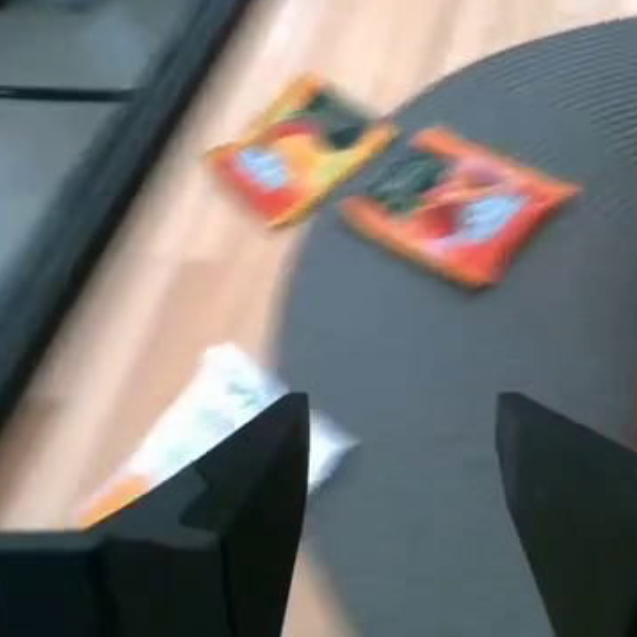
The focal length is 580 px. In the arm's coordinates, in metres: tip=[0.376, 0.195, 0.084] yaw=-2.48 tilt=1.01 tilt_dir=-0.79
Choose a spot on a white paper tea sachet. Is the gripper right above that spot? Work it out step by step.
White paper tea sachet: pixel (232, 390)
Spot straight below the gripper: (439, 547)
Error right in the image ≈ -0.072 m
Error up in the image ≈ 0.060 m
Image right, in the arm's axes = (cos(yaw), sin(yaw)) = (cos(-2.48), sin(-2.48)) = (-0.789, -0.614)
Image up, in the arm's axes = (-sin(yaw), cos(yaw)) = (0.614, -0.789)
Move = error right * image right + error up * image up = -0.072 * (-0.789, -0.614) + 0.060 * (0.614, -0.789) = (0.094, -0.003) m
Target = tip + move = (0.376, 0.195) + (0.094, -0.003) = (0.470, 0.192) m
Length of the move = sqrt(0.094^2 + (-0.003)^2) = 0.094 m
Lined up (within 0.02 m)? 0.094 >= 0.02, so no
